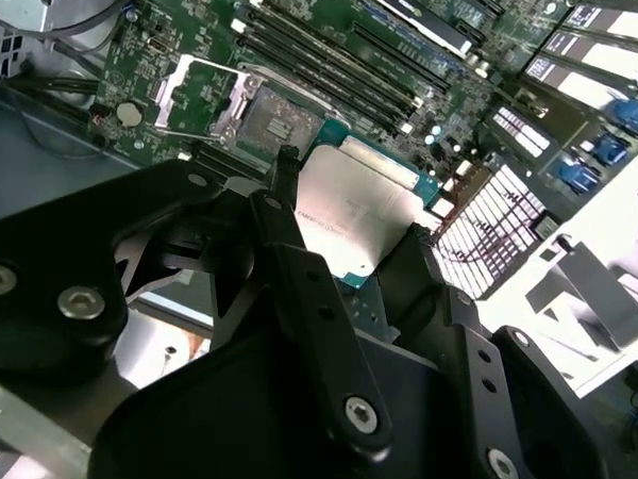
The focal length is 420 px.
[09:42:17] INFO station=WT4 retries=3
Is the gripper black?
Yes, the gripper is black.
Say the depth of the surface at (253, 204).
Maybe 10.6 centimeters.
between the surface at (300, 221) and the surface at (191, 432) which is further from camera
The surface at (300, 221) is deeper.
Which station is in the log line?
Station WT4
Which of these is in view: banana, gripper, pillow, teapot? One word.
Gripper
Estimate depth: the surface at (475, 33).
It's 30.8 centimeters away.
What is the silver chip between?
The silver chip is between the black gripper fingers.
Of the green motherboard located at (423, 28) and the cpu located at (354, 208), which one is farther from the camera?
My answer is the green motherboard.
